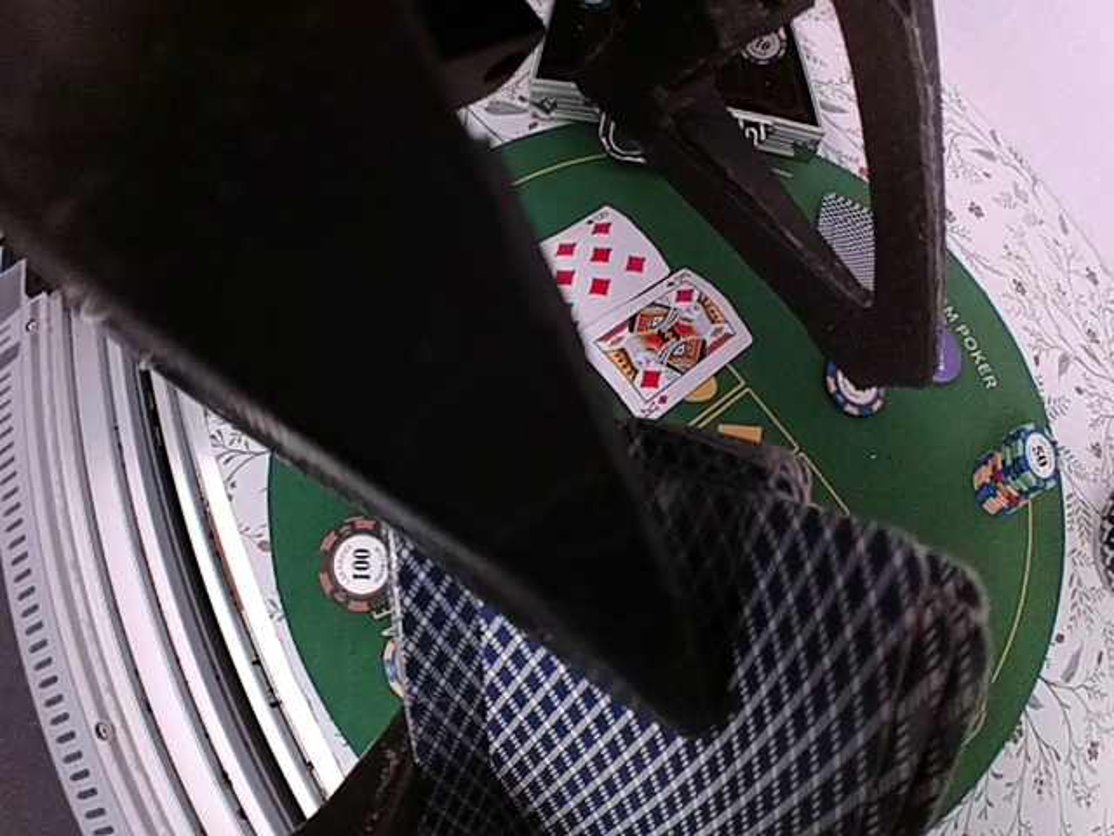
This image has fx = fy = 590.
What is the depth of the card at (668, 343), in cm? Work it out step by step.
Physical size ≈ 5.9 cm
Opposite edges: (633, 300), (701, 384)
Size in the image = √((701 - 633)² + (384 - 300)²) = 108 px
Distance = focal length × physical size / size in the image = 590 × 5.9 / 108 = 32.2 cm
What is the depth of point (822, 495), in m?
0.288
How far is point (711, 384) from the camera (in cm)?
30.7
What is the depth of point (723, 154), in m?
0.091
